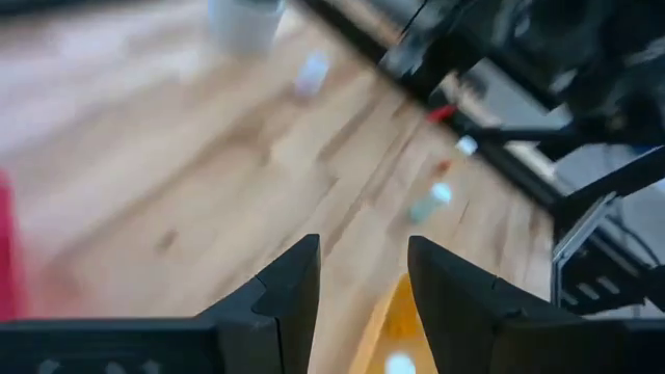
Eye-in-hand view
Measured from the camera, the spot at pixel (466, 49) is 0.539 m away.
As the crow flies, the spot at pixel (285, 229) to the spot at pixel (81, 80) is 0.259 m.
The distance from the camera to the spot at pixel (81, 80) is 0.342 m.
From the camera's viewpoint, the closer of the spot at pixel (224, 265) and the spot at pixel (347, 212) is the spot at pixel (224, 265).
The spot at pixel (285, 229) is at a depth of 0.360 m.
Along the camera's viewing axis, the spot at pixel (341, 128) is 0.488 m out.
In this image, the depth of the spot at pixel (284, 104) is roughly 0.460 m.
